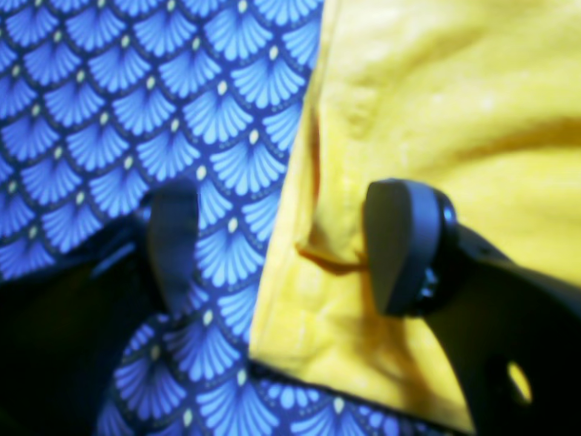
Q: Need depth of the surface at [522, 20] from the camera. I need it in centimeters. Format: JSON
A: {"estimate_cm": 10.9}
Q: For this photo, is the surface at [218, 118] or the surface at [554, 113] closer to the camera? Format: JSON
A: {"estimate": "surface at [554, 113]"}
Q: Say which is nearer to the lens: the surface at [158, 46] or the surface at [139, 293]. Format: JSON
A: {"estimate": "surface at [139, 293]"}
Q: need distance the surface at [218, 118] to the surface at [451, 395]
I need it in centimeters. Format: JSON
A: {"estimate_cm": 14.3}
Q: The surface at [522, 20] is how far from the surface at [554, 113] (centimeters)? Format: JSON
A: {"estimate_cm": 3.3}
